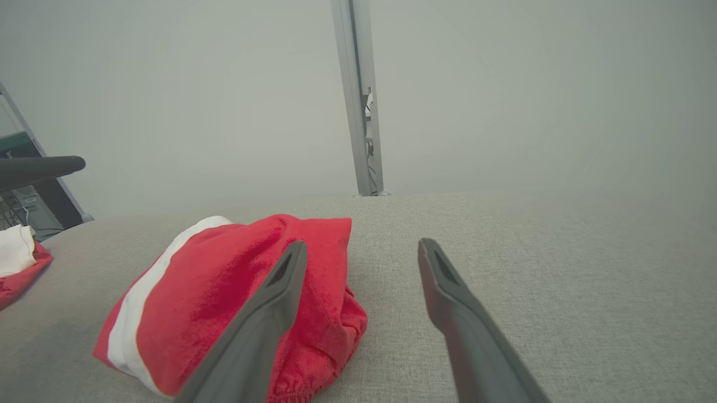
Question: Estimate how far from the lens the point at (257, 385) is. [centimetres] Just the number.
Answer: 6.4

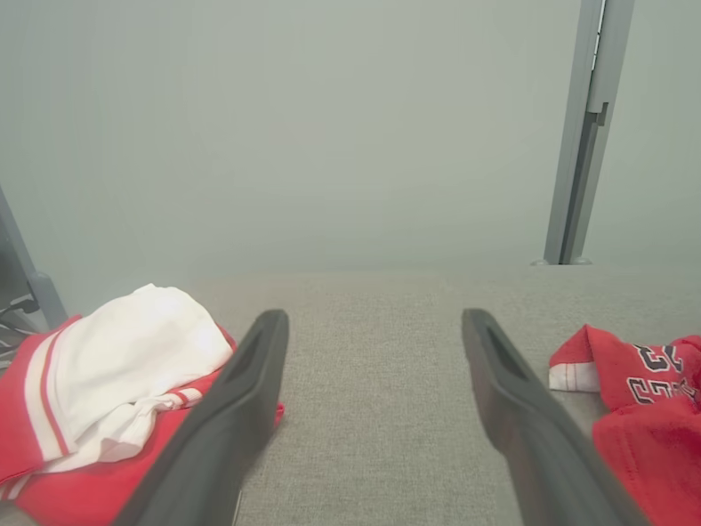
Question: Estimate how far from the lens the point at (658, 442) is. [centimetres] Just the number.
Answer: 20.5

